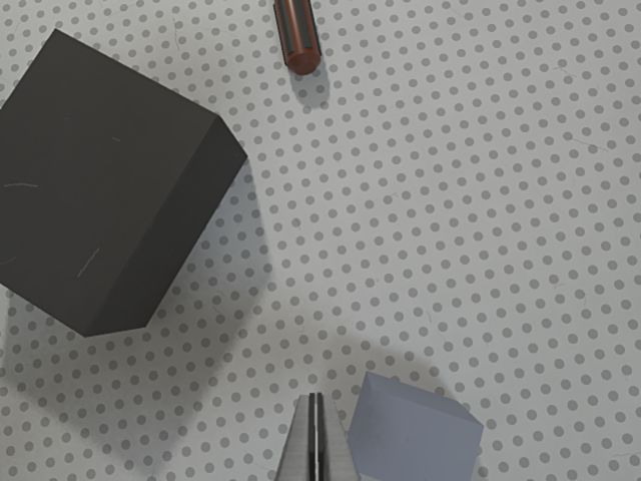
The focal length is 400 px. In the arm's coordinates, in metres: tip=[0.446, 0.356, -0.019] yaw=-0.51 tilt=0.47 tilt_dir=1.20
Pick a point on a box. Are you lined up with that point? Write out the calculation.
Box: pixel (103, 186)
Going straight down, the gripper lands at: (321, 383)
Offset right in the image ≈ -0.073 m
Offset up in the image ≈ 0.075 m
Image right, in the arm's axes = (cos(yaw), sin(yaw)) = (cos(-0.51), sin(-0.51)) = (0.873, -0.488)
Image up, in the arm's axes = (-sin(yaw), cos(yaw)) = (0.488, 0.873)
Move = offset right × image right + offset up × image up = -0.073 × (0.873, -0.488) + 0.075 × (0.488, 0.873) = (-0.027, 0.101) m
New position = tip + move = (0.446, 0.356) + (-0.027, 0.101) = (0.419, 0.457) m
Length of the move = √((-0.027)² + 0.101²) = 0.105 m
Lined up (within 0.02 m)? 0.105 ≥ 0.02, so no
